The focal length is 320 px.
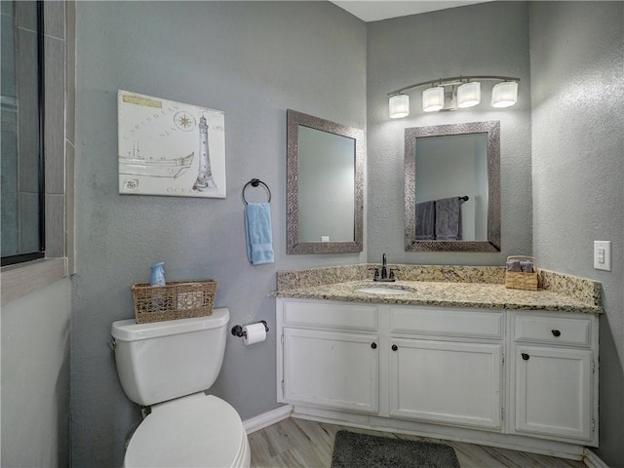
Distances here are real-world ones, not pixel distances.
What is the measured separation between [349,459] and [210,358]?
86 centimetres

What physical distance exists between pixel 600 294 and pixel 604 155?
0.64 meters

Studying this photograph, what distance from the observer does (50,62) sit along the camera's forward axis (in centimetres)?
123

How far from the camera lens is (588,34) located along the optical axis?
1554mm

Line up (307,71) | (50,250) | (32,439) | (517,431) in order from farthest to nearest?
(307,71) → (517,431) → (50,250) → (32,439)

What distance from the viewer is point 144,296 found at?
54.1 inches

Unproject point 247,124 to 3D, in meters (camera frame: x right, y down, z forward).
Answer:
(-0.37, -0.63, 1.85)

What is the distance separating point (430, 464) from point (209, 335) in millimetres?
1235

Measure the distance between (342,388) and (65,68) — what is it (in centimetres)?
200

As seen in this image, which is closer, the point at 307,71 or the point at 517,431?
the point at 517,431

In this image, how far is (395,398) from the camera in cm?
176

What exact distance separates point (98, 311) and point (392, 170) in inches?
78.8

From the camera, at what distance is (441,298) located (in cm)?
171

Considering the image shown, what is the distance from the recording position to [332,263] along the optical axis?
2.23 metres

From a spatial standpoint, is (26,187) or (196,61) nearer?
(26,187)

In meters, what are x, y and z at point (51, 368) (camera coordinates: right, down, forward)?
(-0.94, 0.48, 1.15)

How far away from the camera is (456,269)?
7.34ft

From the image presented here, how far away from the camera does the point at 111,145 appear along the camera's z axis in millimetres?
1454

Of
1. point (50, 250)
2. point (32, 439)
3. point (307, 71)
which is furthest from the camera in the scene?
point (307, 71)

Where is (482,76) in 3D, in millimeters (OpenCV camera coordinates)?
(1133, -1049, 2135)

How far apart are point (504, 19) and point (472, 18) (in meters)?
0.20

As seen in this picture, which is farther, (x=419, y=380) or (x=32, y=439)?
(x=419, y=380)

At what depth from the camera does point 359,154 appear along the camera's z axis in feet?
7.77
